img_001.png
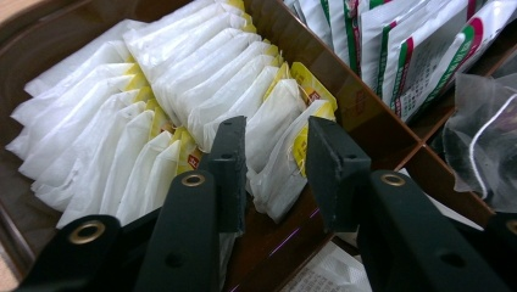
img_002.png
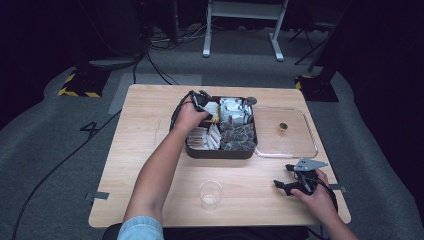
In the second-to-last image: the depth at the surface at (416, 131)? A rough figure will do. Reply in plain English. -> The image puts the surface at (416, 131) at a depth of 12 centimetres.
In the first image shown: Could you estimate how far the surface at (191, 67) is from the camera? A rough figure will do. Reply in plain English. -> The range from the camera to the surface at (191, 67) is 12 centimetres.
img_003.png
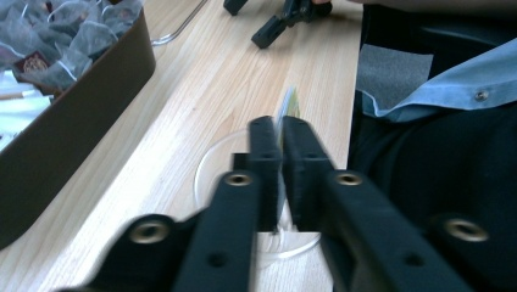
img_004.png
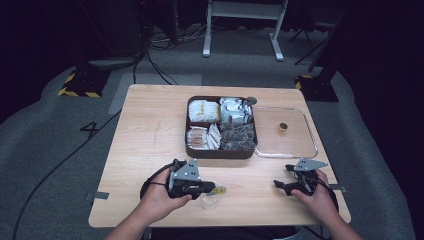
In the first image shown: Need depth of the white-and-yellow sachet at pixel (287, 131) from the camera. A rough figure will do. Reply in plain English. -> The white-and-yellow sachet at pixel (287, 131) has a depth from the camera of 12 centimetres.
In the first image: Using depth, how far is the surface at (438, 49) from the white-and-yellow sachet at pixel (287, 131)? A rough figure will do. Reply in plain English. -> A straight line from the surface at (438, 49) to the white-and-yellow sachet at pixel (287, 131) would be 8 centimetres long.
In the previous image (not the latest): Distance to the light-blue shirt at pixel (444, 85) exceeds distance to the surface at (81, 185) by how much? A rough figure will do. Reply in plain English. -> Depth-wise, the light-blue shirt at pixel (444, 85) exceeds the surface at (81, 185) by 8 centimetres.
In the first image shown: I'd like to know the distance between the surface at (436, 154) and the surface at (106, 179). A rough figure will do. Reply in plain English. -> Measured point to point, the surface at (436, 154) and the surface at (106, 179) are 13 centimetres apart.
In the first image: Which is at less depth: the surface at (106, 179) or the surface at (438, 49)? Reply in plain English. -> Between the surface at (438, 49) and the surface at (106, 179), the nearer to the camera turns out to be the surface at (106, 179).
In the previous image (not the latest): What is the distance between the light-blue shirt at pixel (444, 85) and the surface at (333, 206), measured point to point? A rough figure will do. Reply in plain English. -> Going straight from the light-blue shirt at pixel (444, 85) to the surface at (333, 206) covers 30 centimetres.
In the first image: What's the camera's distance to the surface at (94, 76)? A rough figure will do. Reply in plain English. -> The distance from the camera to the surface at (94, 76) comes out to 11 centimetres.
